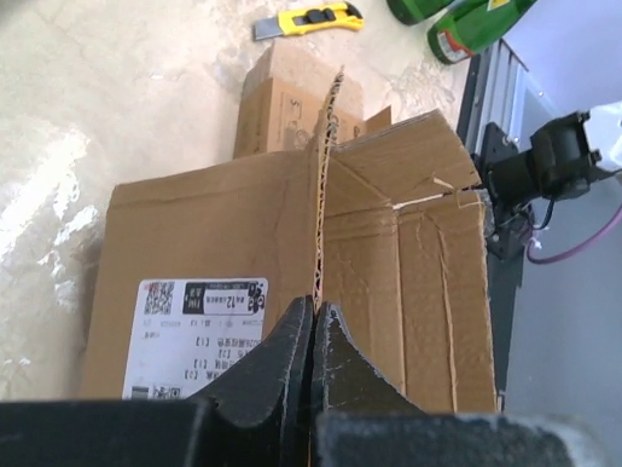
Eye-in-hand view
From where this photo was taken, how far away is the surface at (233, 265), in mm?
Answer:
Roughly 200mm.
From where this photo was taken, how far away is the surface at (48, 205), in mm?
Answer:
Roughly 307mm.
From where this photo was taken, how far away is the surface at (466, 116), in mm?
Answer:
Roughly 647mm.
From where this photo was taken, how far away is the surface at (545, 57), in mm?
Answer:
Roughly 760mm.
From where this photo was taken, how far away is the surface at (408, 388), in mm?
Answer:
Roughly 269mm.
